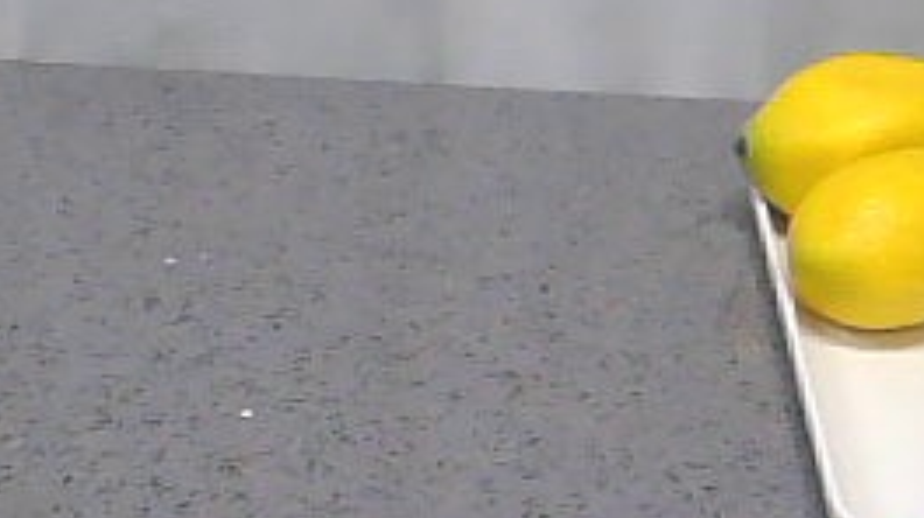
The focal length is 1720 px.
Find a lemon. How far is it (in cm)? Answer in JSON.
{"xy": [894, 243], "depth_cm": 52.5}
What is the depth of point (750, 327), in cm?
55.7
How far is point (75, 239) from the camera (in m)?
0.59
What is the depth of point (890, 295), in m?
0.53
